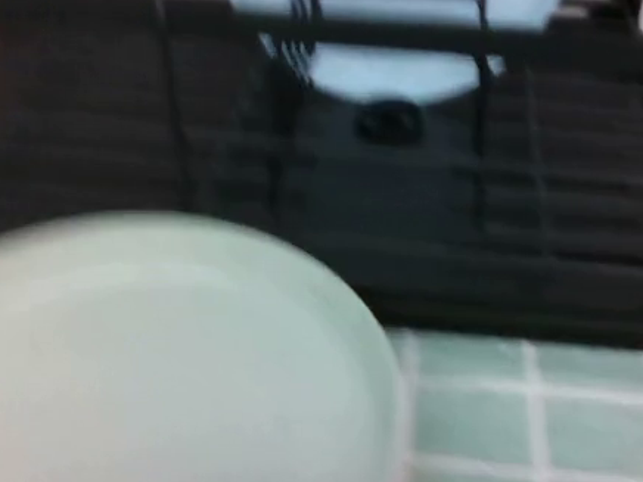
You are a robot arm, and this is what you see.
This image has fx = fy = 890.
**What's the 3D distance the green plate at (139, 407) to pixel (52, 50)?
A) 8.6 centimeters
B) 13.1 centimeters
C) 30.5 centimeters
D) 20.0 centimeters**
C)

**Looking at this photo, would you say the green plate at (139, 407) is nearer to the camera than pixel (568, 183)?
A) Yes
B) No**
A)

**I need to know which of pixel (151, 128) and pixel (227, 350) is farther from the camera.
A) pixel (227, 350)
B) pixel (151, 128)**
B)

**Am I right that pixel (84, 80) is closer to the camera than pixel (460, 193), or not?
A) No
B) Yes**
A)

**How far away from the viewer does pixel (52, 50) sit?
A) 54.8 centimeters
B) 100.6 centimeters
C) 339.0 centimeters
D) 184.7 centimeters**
A)

